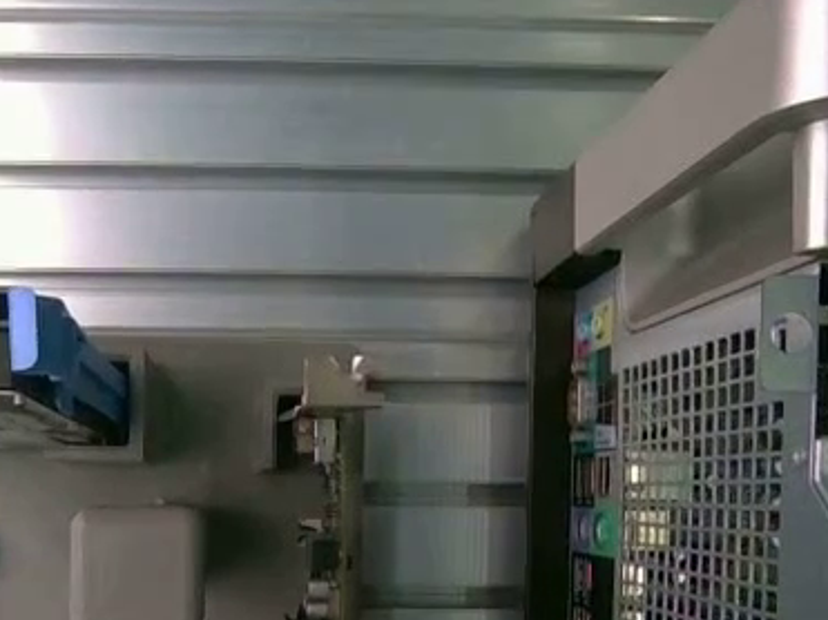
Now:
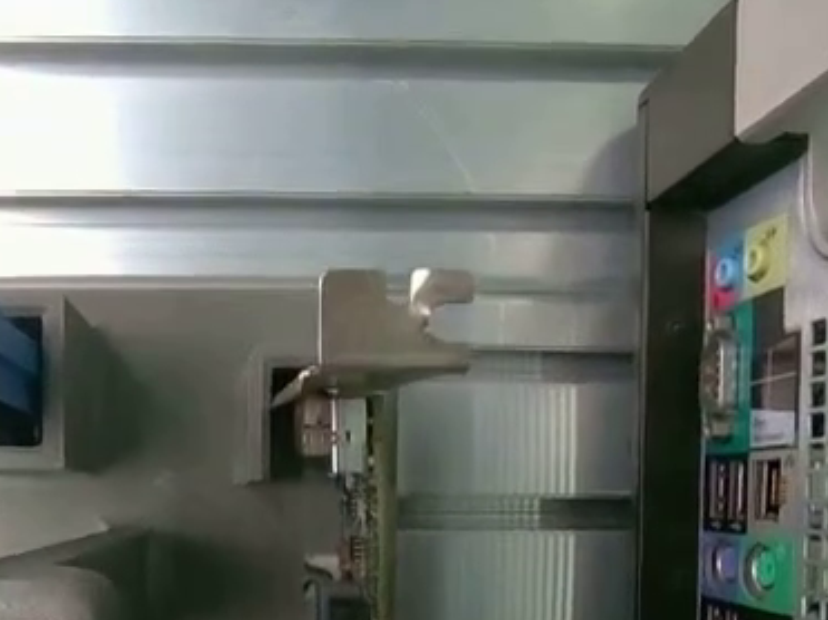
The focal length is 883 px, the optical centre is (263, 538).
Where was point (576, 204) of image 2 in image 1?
[493, 278]
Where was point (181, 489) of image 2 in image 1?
[215, 476]
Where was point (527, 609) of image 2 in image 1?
[455, 562]
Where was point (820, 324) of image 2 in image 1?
[627, 371]
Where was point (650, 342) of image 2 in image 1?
[536, 378]
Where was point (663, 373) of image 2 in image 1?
[546, 398]
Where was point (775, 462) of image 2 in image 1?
[607, 459]
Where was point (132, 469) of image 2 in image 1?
[181, 461]
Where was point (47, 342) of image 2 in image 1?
[133, 377]
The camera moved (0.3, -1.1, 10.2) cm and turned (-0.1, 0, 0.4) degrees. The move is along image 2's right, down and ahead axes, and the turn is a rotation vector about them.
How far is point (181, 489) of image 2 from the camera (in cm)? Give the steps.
Match in image 1: (215, 476)
Lens distortion: small
Corrected for the turn = (215, 476) rotated by (0.1, 0, -0.4) degrees = (215, 475)
Parallax in x = 215 - 181 = 34 px
Pixels from centre = 215 - 263 = -48 px
Depth = (focal length * move right - pixels from centre * move ahead) / parallax = (883 * 0.3 - (-48) * 10.2) / 34 = (264.9 - (-489.6)) / 34 = 754.5 / 34 = 22.2 cm
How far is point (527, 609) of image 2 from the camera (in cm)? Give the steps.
Match in image 1: (455, 562)
Lens distortion: small
Corrected for the turn = (455, 562) rotated by (0.1, 0, -0.4) degrees = (455, 559)
Parallax in x = 455 - 527 = -72 px
Pixels from centre = 455 - 263 = 192 px
Depth = (focal length * move right - pixels from centre * move ahead) / parallax = (883 * 0.3 - 192 * 10.2) / (-72) = (264.9 - 1958.4) / (-72) = -1693.5 / (-72) = 23.5 cm
